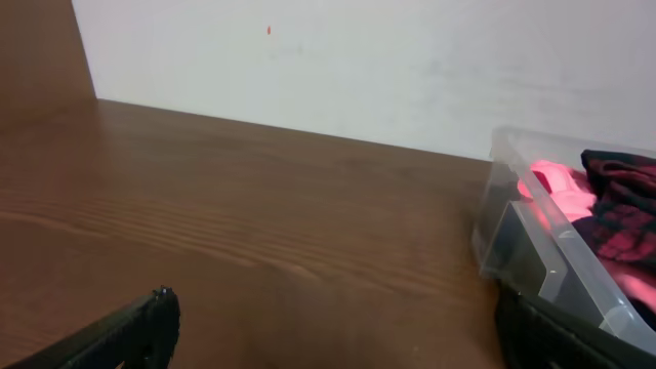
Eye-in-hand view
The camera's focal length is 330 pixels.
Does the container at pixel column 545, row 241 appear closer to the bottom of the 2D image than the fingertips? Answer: No.
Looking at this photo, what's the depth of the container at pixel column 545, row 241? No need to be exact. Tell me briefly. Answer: 212 millimeters from the camera.
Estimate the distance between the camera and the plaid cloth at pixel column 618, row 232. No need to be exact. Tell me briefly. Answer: Looks like 234 millimeters.
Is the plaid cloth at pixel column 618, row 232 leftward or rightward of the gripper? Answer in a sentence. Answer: Pretty sure it's right.
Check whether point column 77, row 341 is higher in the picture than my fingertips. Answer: No.
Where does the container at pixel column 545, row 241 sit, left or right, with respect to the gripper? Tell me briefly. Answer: Should be right.
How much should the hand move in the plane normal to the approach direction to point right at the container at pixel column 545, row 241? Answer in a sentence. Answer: It's 139 millimeters right and 53 millimeters down in the gripper's frame.
